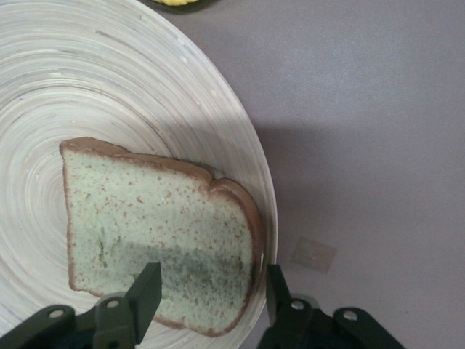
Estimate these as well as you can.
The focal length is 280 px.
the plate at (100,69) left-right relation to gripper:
left
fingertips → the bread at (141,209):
6.1 centimetres
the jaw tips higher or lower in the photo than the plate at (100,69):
lower
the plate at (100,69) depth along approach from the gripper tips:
2.6 centimetres
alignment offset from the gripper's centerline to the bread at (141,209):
4.6 centimetres left and 3.8 centimetres up
